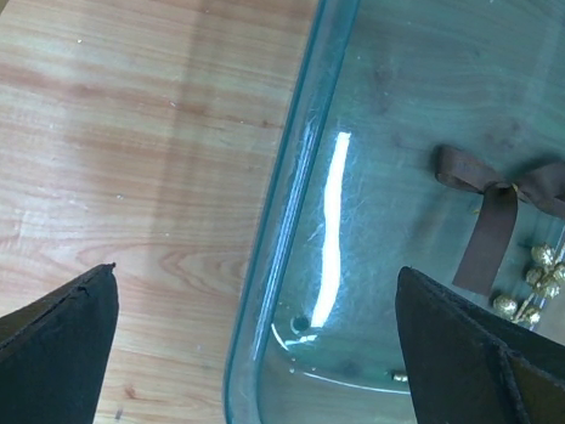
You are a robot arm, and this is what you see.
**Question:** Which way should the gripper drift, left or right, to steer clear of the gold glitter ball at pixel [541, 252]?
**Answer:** left

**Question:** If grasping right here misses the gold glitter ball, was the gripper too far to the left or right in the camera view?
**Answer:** left

